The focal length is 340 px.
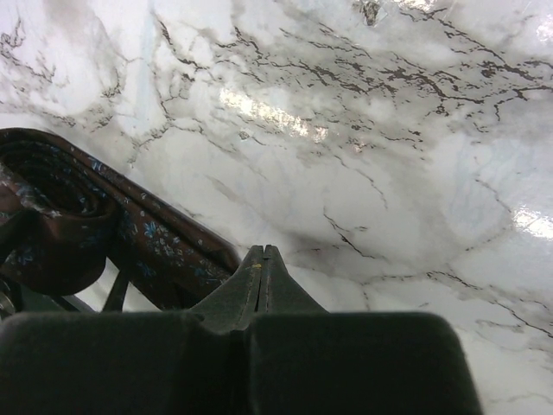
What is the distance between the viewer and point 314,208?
0.498 feet

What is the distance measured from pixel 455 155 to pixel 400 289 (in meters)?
0.062

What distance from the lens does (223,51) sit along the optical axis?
0.142m

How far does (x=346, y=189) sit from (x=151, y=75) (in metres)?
0.109

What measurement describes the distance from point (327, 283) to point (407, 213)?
0.054 meters

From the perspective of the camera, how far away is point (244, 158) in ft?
0.519

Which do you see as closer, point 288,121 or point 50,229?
point 288,121

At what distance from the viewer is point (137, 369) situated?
0.101 feet

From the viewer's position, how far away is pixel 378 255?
14.6cm

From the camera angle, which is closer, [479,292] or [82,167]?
[479,292]

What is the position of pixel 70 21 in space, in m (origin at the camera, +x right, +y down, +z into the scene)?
(-0.109, -0.098, 0.175)

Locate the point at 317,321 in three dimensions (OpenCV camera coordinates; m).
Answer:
(0.004, 0.011, 0.034)

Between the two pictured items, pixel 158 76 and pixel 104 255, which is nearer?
pixel 158 76

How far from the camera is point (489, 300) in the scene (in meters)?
0.131

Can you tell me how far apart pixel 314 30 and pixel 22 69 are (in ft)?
0.639

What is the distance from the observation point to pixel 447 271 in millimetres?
134

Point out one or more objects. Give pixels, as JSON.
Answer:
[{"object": "tie", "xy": [82, 216]}]

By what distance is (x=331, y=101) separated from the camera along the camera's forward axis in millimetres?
129
